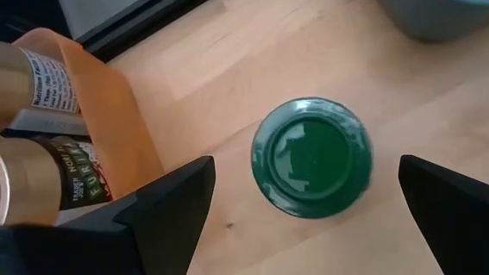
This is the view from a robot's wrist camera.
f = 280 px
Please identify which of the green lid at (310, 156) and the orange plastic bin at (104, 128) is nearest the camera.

The green lid

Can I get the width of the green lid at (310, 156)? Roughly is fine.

44 millimeters

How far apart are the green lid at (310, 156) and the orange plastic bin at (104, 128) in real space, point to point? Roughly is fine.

147 millimeters

